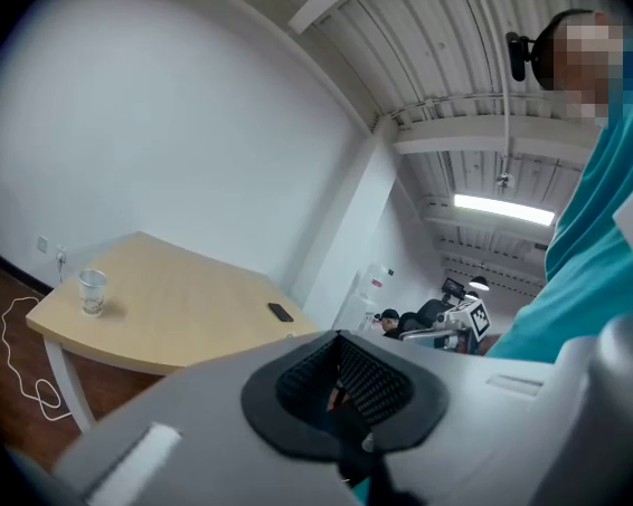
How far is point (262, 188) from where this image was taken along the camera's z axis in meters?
1.248

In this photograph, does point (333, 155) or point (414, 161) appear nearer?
point (333, 155)

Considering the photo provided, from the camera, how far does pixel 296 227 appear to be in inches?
59.48

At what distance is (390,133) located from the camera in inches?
60.95

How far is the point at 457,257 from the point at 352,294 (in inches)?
174.11

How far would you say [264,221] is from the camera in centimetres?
133.1

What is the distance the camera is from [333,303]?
5.476 feet

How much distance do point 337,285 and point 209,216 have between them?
1.241 meters

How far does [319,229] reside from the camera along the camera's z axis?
1648mm

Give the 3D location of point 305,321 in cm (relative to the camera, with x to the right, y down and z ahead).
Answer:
(-5.9, 35.9, 85.5)

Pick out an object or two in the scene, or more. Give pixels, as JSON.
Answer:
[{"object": "cup", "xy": [93, 292]}]

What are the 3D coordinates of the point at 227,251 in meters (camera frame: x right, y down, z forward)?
(-0.678, -0.007, 1.225)

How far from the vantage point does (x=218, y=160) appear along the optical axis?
3.340 ft

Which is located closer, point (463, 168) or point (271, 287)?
point (271, 287)

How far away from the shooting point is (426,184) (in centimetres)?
235.0

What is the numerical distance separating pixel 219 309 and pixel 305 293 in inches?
37.62

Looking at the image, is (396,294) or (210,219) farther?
(396,294)

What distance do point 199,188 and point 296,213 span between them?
31.11 inches
